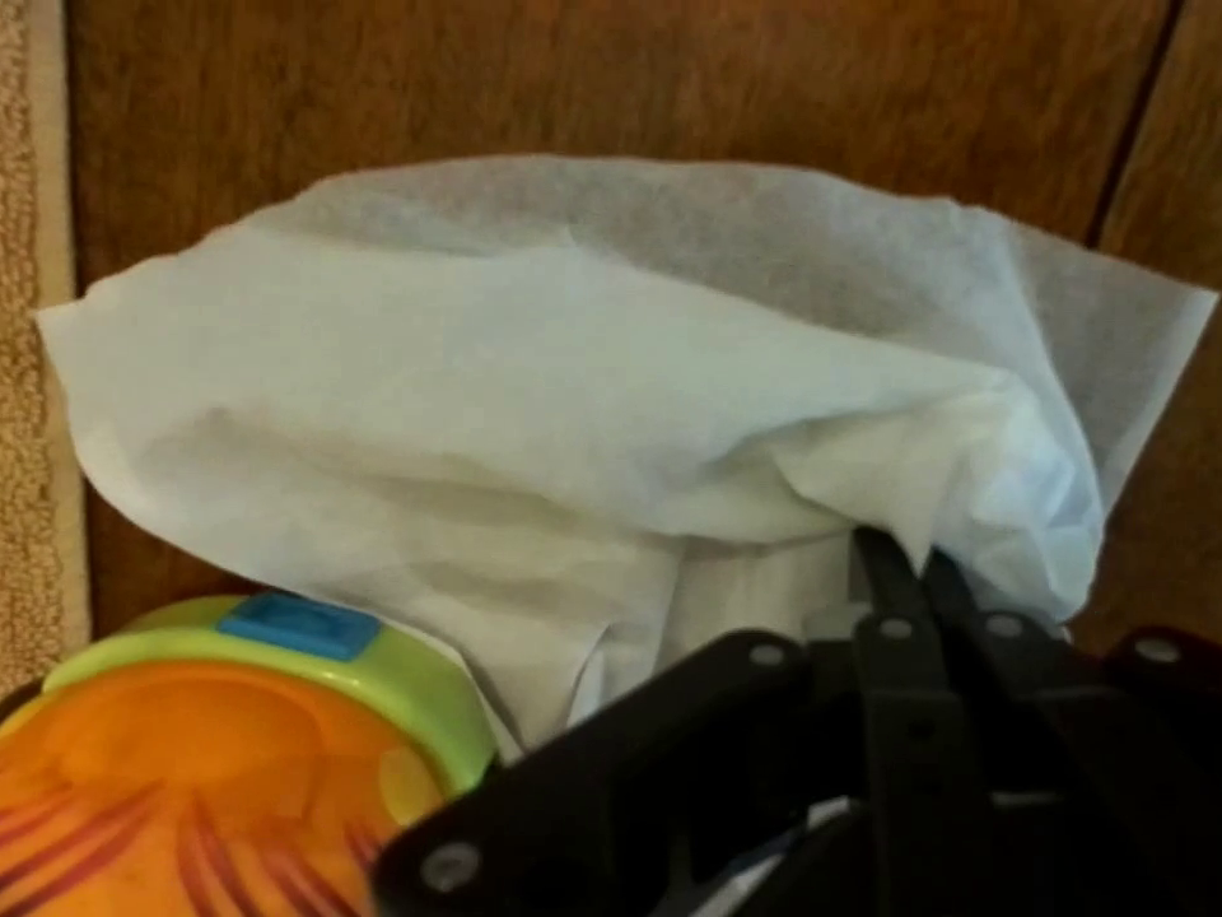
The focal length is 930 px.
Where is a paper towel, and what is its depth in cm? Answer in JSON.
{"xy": [485, 368], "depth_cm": 15.3}
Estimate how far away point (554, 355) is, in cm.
15.2
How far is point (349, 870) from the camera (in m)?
0.14
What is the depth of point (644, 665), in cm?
17.3
